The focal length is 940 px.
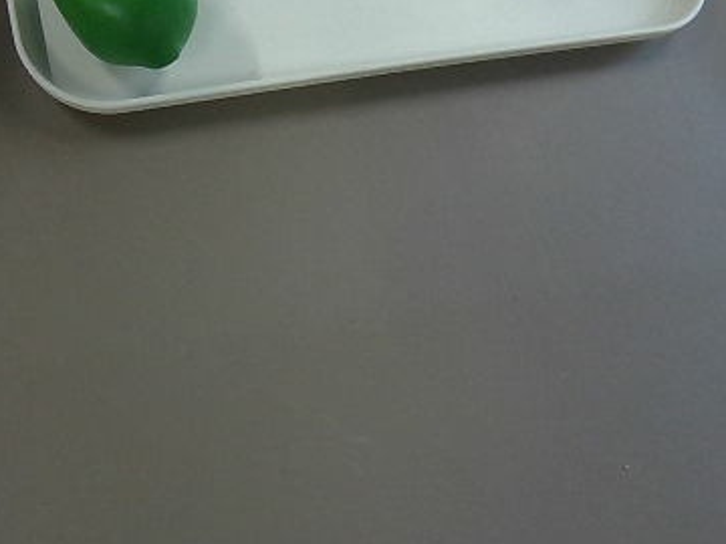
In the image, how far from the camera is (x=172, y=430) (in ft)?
1.093

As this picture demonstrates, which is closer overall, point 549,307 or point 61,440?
point 61,440

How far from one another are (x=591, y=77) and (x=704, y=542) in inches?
7.83

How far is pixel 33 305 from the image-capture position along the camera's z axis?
0.332 m

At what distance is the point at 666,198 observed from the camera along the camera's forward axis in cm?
41.6

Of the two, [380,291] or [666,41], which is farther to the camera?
[666,41]

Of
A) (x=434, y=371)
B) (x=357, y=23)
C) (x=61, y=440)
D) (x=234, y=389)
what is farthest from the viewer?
(x=357, y=23)

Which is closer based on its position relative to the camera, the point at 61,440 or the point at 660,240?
the point at 61,440

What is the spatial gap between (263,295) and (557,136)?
148mm

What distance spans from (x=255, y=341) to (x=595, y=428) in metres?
0.139

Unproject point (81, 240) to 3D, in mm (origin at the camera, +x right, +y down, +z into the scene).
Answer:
(-105, -12, 343)

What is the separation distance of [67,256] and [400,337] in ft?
0.427

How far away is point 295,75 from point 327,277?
0.084 m

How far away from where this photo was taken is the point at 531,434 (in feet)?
1.212

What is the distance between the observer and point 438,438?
35.9cm

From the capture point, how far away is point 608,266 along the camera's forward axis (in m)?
0.399

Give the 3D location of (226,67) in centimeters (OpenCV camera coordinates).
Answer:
(-5.5, -8.3, 37.6)

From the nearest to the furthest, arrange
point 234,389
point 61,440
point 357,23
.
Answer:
point 61,440, point 234,389, point 357,23

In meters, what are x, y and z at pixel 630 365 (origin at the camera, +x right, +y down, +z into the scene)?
(0.107, 0.038, 0.389)

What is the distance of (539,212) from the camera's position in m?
0.397

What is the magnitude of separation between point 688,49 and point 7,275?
31.4cm

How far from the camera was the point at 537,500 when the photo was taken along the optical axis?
1.190ft

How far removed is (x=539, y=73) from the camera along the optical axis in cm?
41.7
